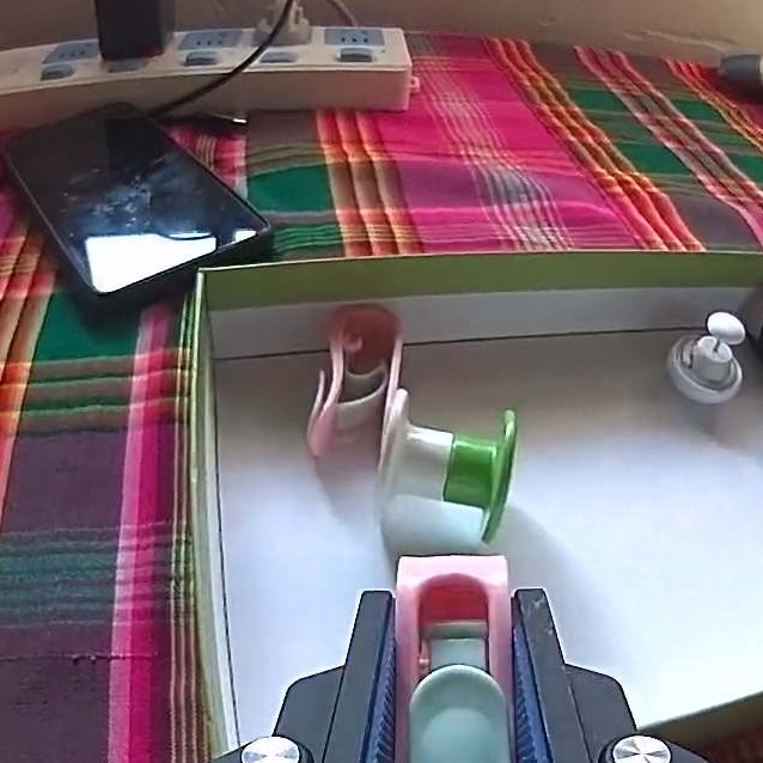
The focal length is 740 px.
<question>Is the pink clip near (367, 343) more than 1 cm wide, edge to edge? Answer yes or no.</question>
<answer>yes</answer>
<question>Which is closest to the camera between the pink clip near (367, 343) and the power strip? Reply in plain English.</question>
<answer>That's the pink clip.</answer>
